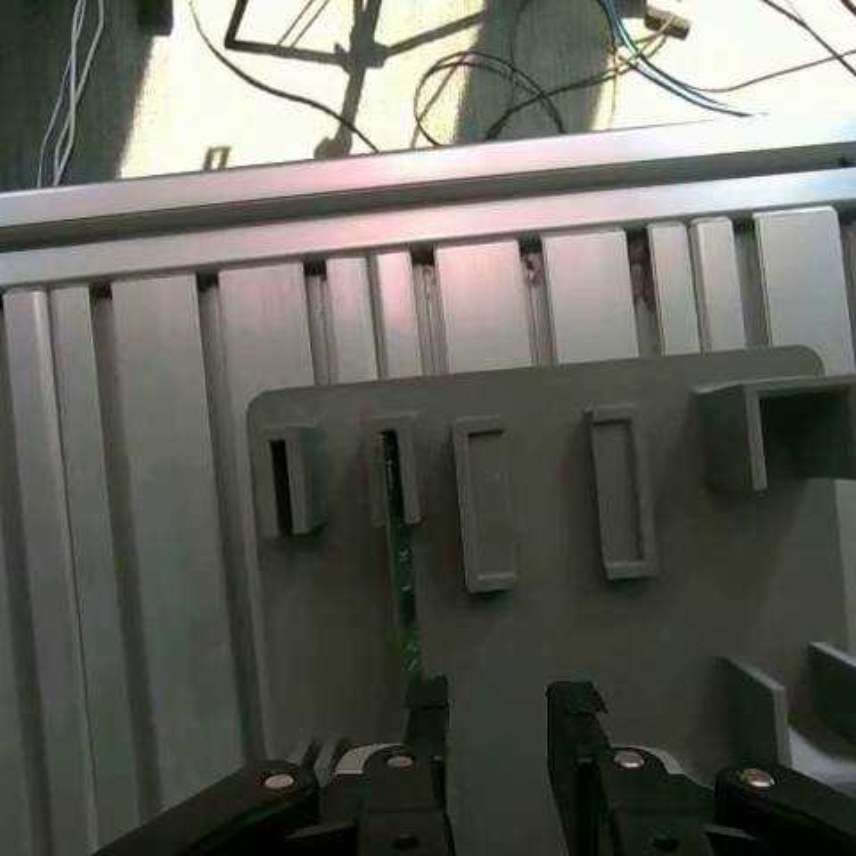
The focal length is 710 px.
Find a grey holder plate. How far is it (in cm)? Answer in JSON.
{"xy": [582, 551], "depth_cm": 24.9}
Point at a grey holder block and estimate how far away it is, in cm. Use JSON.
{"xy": [787, 428], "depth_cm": 24.8}
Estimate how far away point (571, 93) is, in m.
1.10
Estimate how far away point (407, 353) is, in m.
0.26
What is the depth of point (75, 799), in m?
0.25
